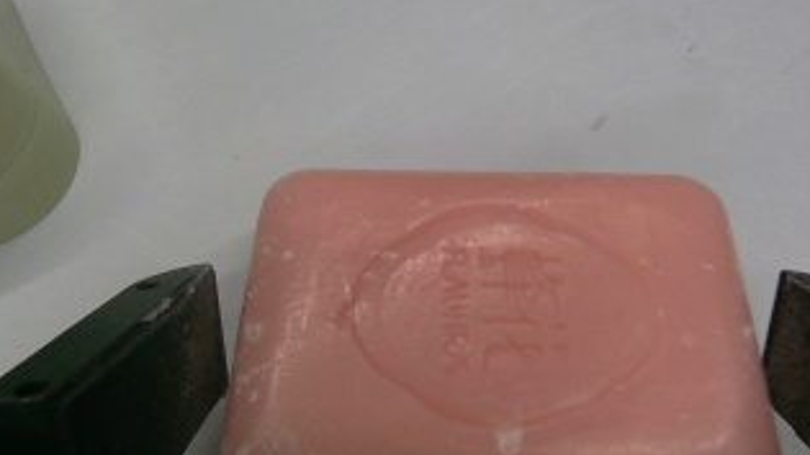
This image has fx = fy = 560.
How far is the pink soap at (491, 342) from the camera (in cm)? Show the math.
Real size ≈ 7.1 cm
Opposite edges: (239, 339), (753, 347)
Size in pixels = √((753 − 239)² + (347 − 339)²) = 514 px
Distance from the camera = focal length × real size ÷ size in pixels = 560 × 7.1 ÷ 514 = 7.7 cm
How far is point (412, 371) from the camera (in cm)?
7.3
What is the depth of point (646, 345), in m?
0.075
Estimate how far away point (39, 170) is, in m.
0.111
